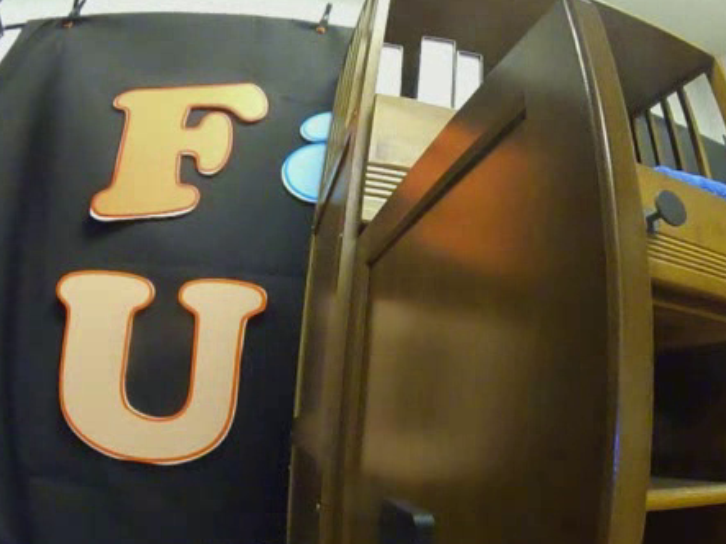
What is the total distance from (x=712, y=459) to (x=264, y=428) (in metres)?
0.656

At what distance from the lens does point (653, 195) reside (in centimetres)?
48.6

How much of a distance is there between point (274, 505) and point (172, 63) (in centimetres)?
91.3

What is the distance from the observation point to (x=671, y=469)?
646mm

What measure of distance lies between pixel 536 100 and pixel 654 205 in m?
0.368

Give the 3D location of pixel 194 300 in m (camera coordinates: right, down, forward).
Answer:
(-0.249, 0.040, 0.746)

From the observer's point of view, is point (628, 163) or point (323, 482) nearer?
point (628, 163)

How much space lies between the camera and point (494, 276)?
0.178 meters

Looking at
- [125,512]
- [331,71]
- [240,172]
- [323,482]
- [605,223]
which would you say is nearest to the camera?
[605,223]

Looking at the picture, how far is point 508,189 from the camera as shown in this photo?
0.585ft

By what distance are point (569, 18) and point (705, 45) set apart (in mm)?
2522

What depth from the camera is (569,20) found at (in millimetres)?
161

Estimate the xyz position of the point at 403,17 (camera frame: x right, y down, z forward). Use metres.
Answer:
(0.060, -0.500, 0.797)

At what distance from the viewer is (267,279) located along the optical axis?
30.62 inches

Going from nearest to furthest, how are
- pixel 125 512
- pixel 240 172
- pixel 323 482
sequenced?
pixel 323 482
pixel 125 512
pixel 240 172

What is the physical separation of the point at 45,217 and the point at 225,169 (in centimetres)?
32.1

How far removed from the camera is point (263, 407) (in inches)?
28.47

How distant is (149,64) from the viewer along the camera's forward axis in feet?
2.929

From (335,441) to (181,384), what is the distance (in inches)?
17.69

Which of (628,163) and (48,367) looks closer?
(628,163)

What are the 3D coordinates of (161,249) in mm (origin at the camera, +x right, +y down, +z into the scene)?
(-309, -49, 770)

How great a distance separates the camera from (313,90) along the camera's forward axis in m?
0.917
